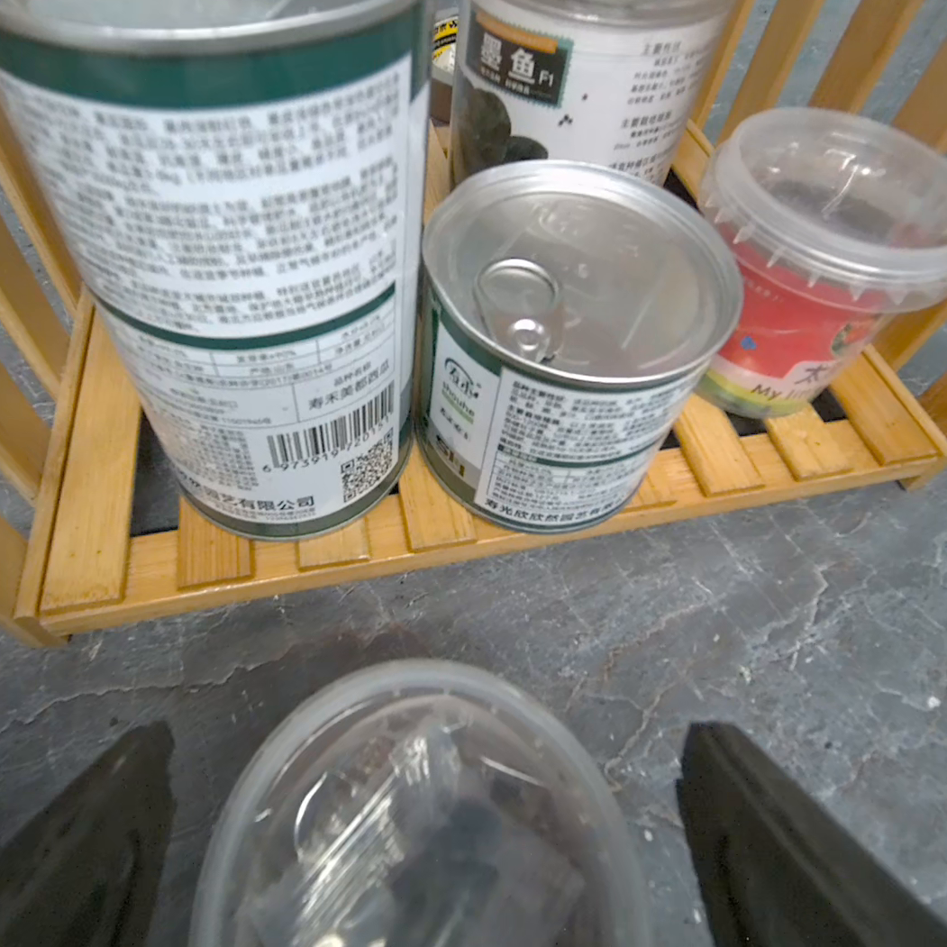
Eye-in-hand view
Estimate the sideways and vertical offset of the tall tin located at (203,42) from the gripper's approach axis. 2.6 centimeters to the left / 9.3 centimeters up
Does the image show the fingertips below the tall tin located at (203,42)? yes
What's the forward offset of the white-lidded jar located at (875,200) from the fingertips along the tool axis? approximately 11.2 centimeters
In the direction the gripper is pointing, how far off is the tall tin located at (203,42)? approximately 2.1 centimeters
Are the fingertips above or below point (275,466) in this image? below
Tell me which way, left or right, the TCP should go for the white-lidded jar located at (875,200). right
